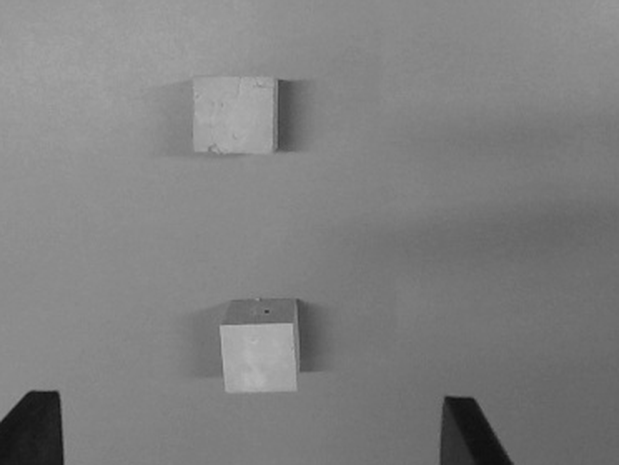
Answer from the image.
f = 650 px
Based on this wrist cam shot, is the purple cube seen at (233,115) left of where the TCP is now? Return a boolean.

True

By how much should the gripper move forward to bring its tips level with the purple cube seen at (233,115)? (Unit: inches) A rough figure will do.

13 inches.

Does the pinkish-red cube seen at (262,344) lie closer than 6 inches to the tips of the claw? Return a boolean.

False

